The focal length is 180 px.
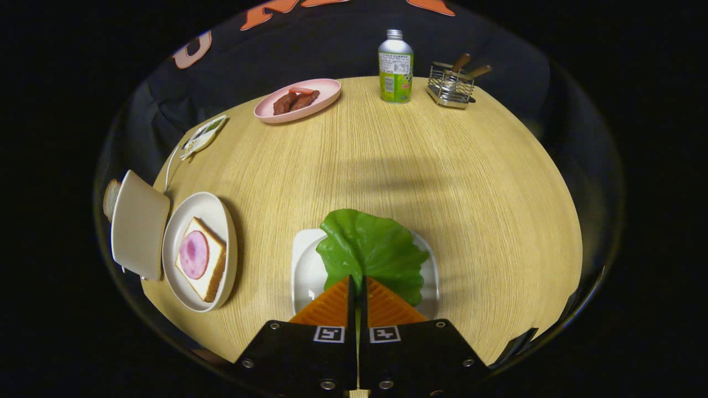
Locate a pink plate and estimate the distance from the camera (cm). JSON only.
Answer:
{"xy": [325, 91], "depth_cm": 33.5}

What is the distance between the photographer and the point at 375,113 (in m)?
0.280

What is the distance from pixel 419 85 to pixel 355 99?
17.4 centimetres

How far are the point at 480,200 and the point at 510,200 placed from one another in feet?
0.184

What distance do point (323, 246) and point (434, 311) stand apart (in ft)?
0.419

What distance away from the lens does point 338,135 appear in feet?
0.854

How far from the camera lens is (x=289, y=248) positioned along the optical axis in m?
0.184

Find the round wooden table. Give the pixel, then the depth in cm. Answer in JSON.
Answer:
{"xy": [442, 182], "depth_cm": 20.3}

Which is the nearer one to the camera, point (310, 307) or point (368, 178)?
point (310, 307)

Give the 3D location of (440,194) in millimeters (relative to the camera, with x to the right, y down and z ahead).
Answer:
(94, -16, 196)

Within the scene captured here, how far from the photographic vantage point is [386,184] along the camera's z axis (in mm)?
210

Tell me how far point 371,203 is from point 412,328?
15.3 centimetres

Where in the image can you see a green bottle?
(395,69)

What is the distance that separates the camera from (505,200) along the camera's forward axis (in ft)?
0.596

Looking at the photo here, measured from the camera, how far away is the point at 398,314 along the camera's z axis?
0.279 feet

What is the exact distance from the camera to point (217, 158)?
283 millimetres

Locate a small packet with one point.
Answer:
[204, 135]

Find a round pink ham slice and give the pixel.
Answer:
(193,255)

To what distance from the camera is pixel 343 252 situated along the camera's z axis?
151mm

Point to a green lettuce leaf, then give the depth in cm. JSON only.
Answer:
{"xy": [370, 248], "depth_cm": 15.1}

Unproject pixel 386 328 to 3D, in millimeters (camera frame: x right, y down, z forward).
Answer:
(13, 66, 66)

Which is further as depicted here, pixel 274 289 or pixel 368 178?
pixel 368 178

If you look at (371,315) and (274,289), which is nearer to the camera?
(371,315)
